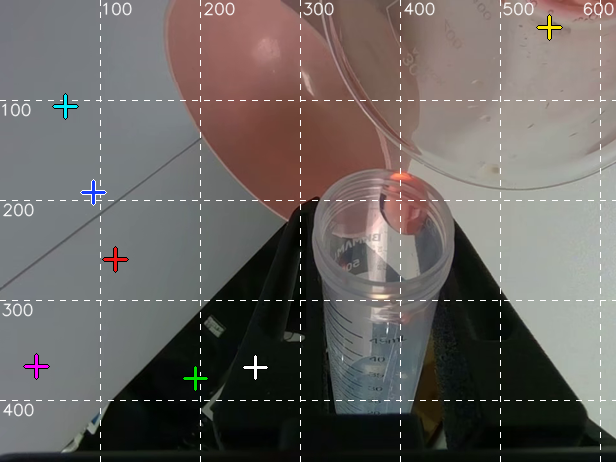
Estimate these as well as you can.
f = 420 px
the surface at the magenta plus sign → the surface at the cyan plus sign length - 11.3in
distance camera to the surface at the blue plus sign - 14.0in
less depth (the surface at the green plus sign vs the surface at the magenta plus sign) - the surface at the magenta plus sign
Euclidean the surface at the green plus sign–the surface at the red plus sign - 31.7in
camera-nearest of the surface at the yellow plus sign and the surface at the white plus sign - the surface at the white plus sign
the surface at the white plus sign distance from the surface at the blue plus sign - 13.2in
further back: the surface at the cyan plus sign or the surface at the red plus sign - the surface at the red plus sign
